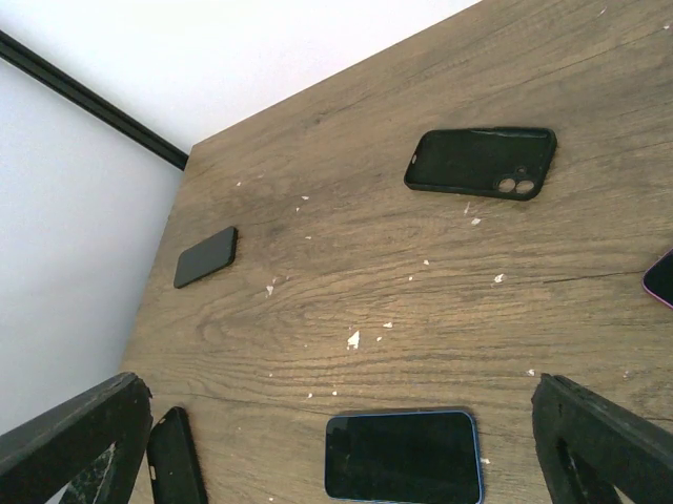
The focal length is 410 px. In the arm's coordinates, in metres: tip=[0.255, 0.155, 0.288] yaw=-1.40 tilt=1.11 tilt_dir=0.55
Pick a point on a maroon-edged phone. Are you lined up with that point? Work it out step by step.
Maroon-edged phone: pixel (657, 280)
Going straight down, the gripper lands at: (577, 468)
Error right in the picture ≈ 0.085 m
Error up in the picture ≈ 0.116 m
Picture right, in the arm's axes = (cos(yaw), sin(yaw)) = (cos(-1.40), sin(-1.40)) = (0.170, -0.985)
Picture up, in the arm's axes = (-sin(yaw), cos(yaw)) = (0.985, 0.170)
Move = error right × picture right + error up × picture up = 0.085 × (0.170, -0.985) + 0.116 × (0.985, 0.170) = (0.129, -0.064) m
Goal = tip + move = (0.255, 0.155) + (0.129, -0.064) = (0.384, 0.091) m
Distance to move = √(0.129² + (-0.064)²) = 0.144 m
Lined up (within 0.02 m)? 0.144 ≥ 0.02, so no
